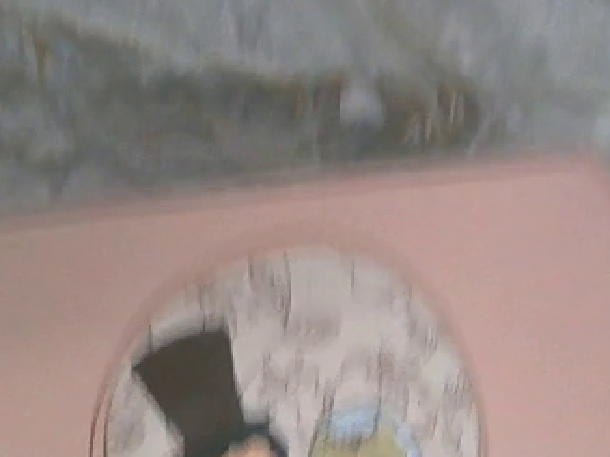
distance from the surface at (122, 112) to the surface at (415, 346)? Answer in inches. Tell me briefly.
Roughly 5.7 in in a straight line.
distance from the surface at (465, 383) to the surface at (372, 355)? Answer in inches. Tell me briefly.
Roughly 1.3 in in a straight line.
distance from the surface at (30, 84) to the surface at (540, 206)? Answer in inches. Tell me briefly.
Roughly 7.3 in in a straight line.
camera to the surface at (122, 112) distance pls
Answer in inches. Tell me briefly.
It's 11.1 in away.
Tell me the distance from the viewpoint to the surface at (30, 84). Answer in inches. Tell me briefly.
Its depth is about 10.6 in.
